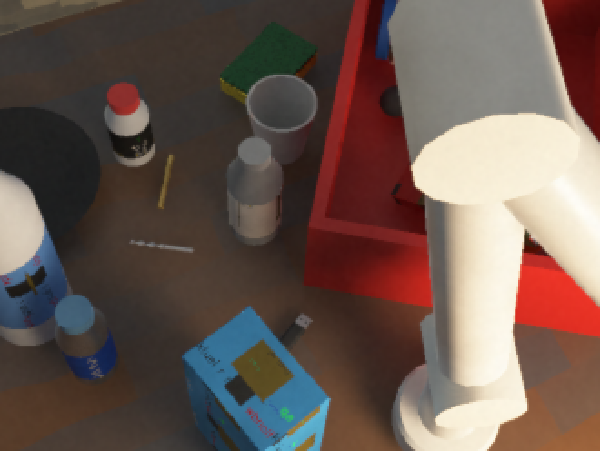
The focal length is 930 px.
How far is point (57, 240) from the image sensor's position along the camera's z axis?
3.107 ft

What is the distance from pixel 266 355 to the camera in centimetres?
71.4

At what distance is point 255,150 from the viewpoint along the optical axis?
847mm

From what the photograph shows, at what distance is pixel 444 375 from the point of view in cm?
71.6

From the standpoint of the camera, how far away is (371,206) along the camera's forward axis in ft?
3.199

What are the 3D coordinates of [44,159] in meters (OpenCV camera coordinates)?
(-0.265, -0.069, 0.987)

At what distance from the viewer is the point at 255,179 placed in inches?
33.77

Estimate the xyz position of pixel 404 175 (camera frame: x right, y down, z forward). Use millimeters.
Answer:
(109, -52, 966)

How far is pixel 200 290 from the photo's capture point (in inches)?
36.48

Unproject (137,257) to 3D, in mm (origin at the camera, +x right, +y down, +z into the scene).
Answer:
(-161, 31, 941)

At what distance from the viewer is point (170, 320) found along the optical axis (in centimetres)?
91.0

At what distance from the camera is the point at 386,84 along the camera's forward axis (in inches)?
41.42
